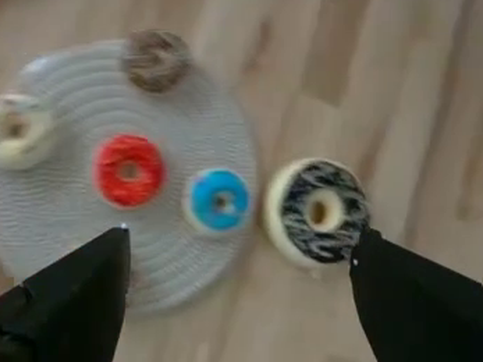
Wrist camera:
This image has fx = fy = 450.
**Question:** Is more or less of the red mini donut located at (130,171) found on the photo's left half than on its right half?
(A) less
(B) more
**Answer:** B

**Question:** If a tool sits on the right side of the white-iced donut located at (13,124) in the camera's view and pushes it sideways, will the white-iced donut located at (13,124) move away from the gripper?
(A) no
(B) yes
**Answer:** B

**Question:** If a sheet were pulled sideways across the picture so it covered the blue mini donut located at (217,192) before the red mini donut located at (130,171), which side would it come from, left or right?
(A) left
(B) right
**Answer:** B

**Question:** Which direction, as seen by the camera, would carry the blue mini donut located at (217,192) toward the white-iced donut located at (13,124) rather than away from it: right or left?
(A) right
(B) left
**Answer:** B

